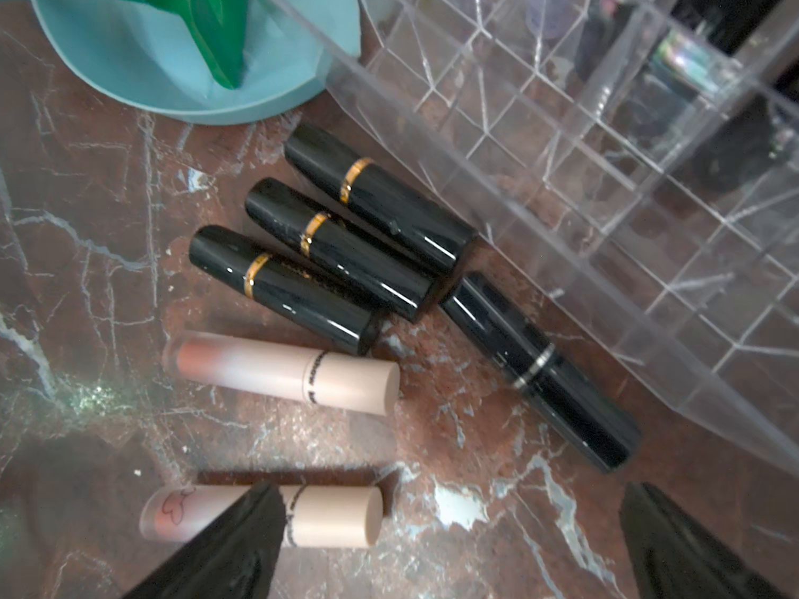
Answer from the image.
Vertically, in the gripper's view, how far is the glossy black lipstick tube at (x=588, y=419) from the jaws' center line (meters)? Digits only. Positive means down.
-0.003
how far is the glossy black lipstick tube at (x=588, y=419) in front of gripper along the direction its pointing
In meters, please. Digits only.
0.024
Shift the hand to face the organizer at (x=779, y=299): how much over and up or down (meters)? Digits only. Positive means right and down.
[0.113, -0.030]
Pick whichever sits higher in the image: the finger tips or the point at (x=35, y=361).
the point at (x=35, y=361)
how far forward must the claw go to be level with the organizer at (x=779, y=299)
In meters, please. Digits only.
0.049
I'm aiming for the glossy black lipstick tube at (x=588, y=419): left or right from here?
right
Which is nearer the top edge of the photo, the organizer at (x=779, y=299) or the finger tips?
the organizer at (x=779, y=299)
